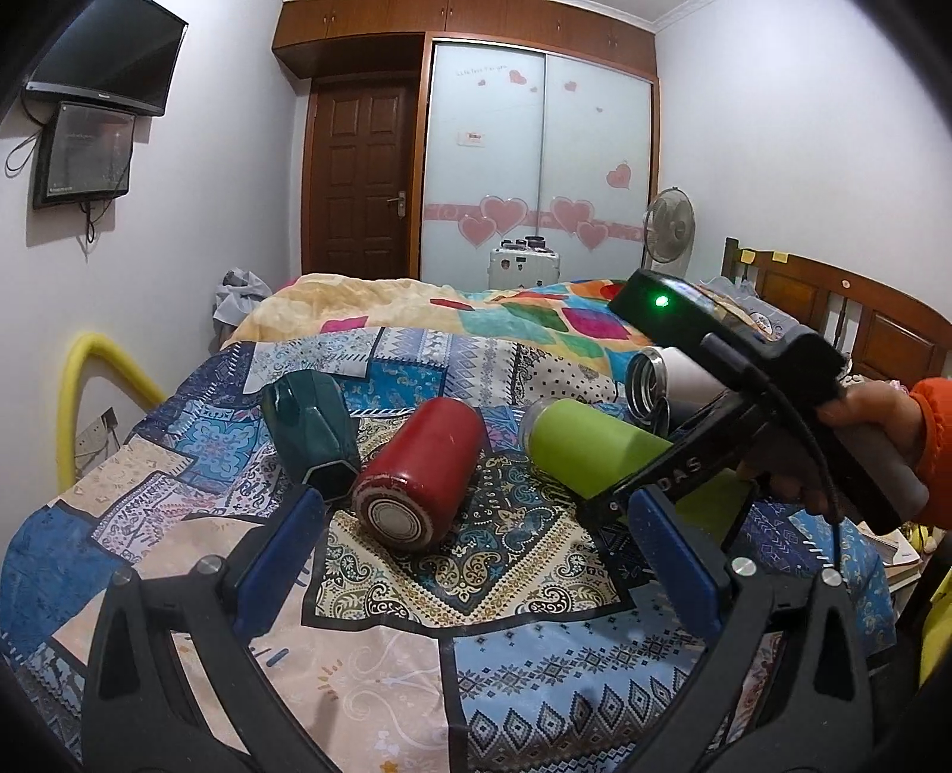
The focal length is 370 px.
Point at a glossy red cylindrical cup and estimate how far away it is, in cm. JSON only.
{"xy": [411, 489], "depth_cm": 18.2}
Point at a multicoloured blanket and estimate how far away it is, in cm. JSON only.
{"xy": [527, 645], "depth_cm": 14.1}
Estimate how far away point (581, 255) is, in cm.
215.0
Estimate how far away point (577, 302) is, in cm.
93.7
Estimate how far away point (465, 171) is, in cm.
189.5
